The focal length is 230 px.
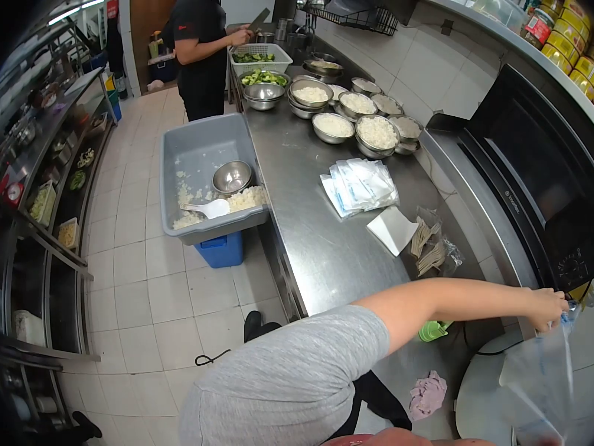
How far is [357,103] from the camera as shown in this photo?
823mm

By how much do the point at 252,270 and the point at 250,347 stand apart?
122.0 cm

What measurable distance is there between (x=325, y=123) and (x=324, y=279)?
56.9 cm

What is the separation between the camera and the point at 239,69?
3.336 ft

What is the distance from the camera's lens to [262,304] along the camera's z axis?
4.047 feet

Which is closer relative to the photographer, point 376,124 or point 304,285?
point 304,285

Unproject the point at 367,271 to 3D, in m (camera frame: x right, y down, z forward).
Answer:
(0.191, 0.130, 0.592)

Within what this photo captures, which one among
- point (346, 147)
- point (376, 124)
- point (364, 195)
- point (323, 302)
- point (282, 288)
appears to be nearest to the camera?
point (323, 302)

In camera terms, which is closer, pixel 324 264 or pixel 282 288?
pixel 324 264

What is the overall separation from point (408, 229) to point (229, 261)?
0.960 metres

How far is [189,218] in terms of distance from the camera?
2.809 ft

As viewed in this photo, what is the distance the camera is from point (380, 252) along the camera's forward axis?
0.628 m

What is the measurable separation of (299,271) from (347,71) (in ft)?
3.974

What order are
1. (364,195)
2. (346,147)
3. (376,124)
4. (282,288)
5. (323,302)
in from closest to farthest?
1. (323,302)
2. (364,195)
3. (376,124)
4. (346,147)
5. (282,288)

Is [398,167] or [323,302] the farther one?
[398,167]

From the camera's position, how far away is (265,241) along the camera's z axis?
1.319 meters

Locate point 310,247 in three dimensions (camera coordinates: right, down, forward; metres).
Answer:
(0.037, 0.066, 0.605)

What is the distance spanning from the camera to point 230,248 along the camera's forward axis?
1.119 meters

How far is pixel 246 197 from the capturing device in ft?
2.805

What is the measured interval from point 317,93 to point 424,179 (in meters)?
0.588

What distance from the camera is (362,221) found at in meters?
0.679

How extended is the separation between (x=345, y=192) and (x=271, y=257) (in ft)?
2.293

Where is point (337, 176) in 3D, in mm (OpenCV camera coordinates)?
(127, -146, 702)
